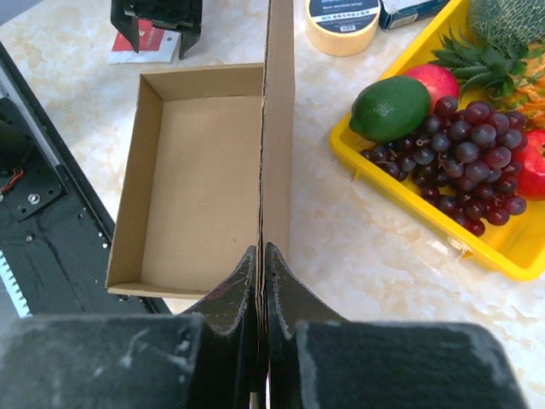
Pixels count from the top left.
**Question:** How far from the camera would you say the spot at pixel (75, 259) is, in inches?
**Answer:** 16.1 inches or so.

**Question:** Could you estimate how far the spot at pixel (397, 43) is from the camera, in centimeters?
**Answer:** Looks like 47.9 centimeters.

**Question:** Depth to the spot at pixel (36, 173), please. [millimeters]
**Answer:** It's about 445 millimeters away.

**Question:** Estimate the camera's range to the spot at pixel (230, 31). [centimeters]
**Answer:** Looks like 51.0 centimeters.

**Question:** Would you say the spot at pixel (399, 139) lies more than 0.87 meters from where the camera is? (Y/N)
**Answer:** N

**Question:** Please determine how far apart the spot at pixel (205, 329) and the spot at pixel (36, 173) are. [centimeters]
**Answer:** 52.0 centimeters or so.

